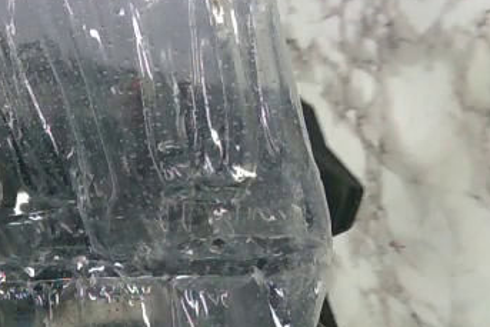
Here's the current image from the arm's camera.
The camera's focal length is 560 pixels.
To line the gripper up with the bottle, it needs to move 0.2 centimeters right.
